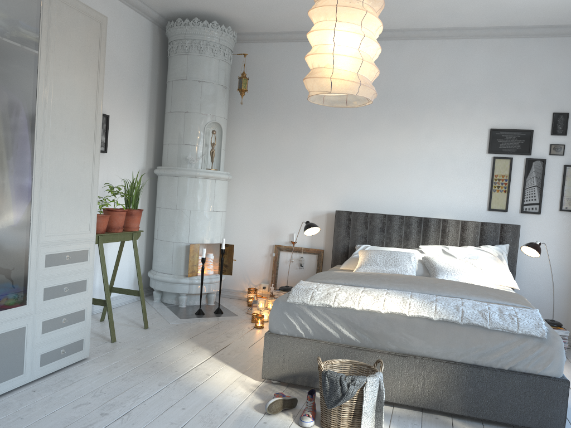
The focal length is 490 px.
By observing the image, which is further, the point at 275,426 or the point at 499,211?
the point at 499,211

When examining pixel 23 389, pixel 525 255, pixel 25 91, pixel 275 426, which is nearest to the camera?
pixel 275 426

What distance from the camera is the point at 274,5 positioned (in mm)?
4364

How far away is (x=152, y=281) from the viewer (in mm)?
4879

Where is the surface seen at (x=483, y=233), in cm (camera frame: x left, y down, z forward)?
(-180, 9, 450)

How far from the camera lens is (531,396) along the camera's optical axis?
101 inches

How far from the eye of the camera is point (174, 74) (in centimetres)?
475

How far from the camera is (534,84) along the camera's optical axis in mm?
4495

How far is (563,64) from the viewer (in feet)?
14.5

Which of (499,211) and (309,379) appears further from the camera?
(499,211)

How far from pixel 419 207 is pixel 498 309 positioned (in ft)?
6.89

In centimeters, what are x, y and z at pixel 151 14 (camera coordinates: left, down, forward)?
(127, -199, 471)

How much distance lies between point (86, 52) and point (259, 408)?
2.29 metres

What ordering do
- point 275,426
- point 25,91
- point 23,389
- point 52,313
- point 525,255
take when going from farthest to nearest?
point 525,255
point 25,91
point 52,313
point 23,389
point 275,426

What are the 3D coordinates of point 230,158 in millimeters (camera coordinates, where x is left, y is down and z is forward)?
(603, -701, 5370)

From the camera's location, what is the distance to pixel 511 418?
2.59 metres

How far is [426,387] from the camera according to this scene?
8.89ft

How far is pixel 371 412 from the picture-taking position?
240 centimetres

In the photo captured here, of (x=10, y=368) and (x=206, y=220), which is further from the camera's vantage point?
(x=206, y=220)

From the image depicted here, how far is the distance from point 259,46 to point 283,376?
3618 millimetres

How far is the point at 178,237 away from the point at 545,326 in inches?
126

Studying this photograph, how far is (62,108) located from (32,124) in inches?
50.4

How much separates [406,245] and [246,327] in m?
1.70
